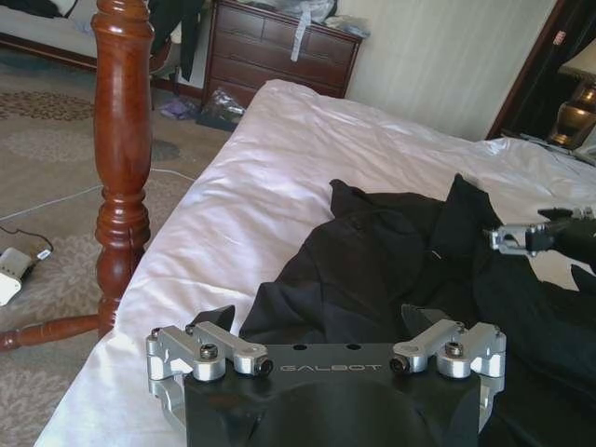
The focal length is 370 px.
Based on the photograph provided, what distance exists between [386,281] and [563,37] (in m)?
3.808

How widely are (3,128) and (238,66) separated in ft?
5.423

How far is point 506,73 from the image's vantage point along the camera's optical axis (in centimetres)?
336.6

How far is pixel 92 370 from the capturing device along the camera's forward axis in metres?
0.298

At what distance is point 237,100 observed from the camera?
3.048m

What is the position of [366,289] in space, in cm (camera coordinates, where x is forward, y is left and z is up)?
(38.8, -7.0, -6.3)

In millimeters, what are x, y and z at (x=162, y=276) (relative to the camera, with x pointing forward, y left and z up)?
(411, 154, -53)

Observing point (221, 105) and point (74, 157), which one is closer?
point (74, 157)

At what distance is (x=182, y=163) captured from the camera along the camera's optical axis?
2.112 meters

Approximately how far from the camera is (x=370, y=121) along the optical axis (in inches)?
56.87

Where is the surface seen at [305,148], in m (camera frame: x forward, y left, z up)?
(0.915, -0.015, 0.200)

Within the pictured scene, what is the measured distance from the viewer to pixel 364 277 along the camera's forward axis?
1.331 ft

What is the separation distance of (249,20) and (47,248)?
2.286 meters

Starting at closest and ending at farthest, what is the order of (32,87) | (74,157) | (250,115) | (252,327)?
(252,327) < (250,115) < (74,157) < (32,87)

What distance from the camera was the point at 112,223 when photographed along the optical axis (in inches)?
27.54

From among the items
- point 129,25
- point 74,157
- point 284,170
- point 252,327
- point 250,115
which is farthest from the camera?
point 74,157

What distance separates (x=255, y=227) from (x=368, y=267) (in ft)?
0.609

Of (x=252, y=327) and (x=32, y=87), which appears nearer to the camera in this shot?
(x=252, y=327)

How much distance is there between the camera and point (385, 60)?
333.4 cm

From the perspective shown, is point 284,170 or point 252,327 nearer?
point 252,327

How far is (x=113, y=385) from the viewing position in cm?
28.6

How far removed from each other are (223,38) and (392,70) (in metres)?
1.547

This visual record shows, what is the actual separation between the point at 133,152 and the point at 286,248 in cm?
34.8
